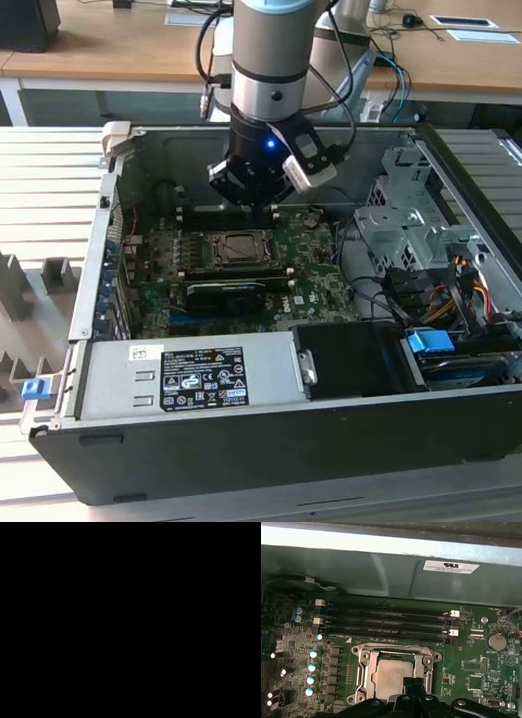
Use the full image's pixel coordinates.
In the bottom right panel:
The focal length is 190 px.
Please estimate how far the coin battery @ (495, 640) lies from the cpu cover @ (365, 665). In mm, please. 149 millimeters
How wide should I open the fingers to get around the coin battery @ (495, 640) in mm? 23 millimeters
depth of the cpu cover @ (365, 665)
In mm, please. 210 millimeters
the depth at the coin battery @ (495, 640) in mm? 210 millimeters
